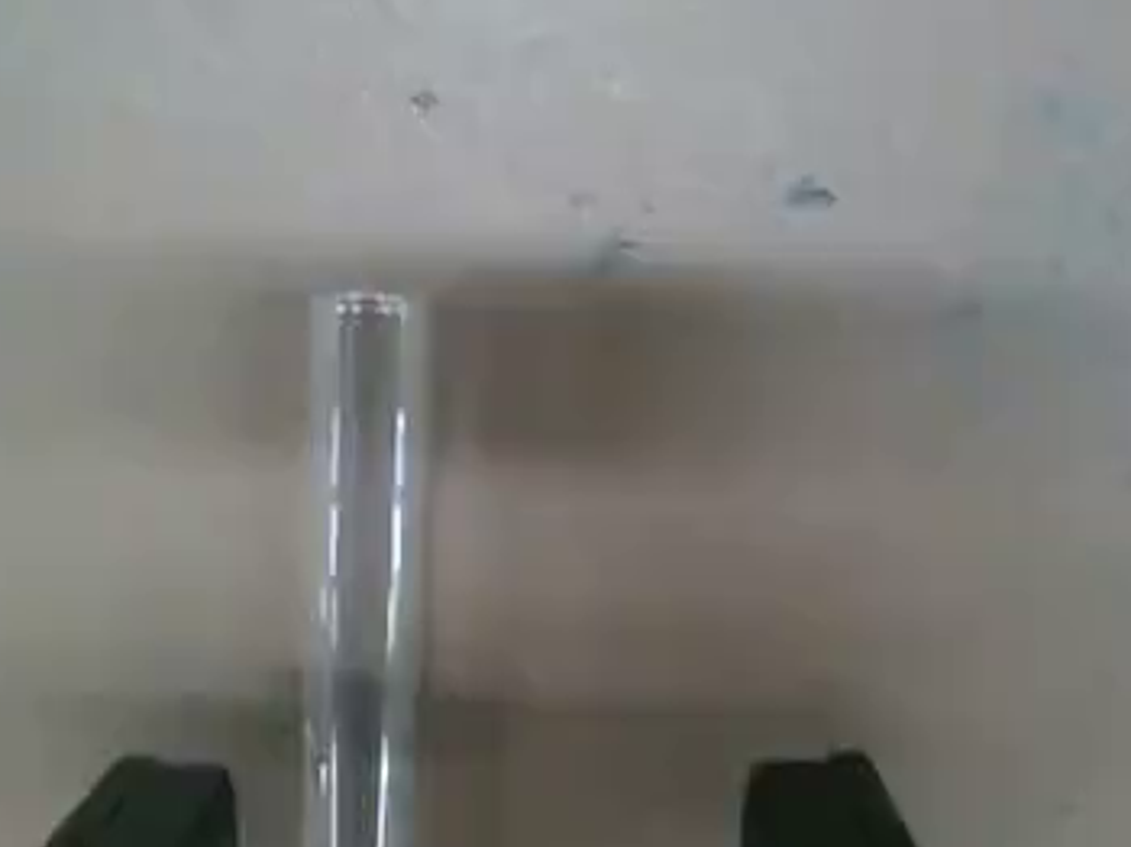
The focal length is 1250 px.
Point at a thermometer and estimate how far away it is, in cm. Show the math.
Location: (357, 703)
Edges: (304, 723), (414, 725)
Apparent span = sqrt((414 - 304)^2 + (725 - 723)^2) = 110 px
Physical span: about 1.8 cm
Distance = focal length * physical span / apparent span = 1250 * 1.8 / 110 = 20.5 cm
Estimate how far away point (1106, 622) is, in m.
0.21
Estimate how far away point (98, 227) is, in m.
0.20
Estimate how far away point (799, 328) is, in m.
0.20
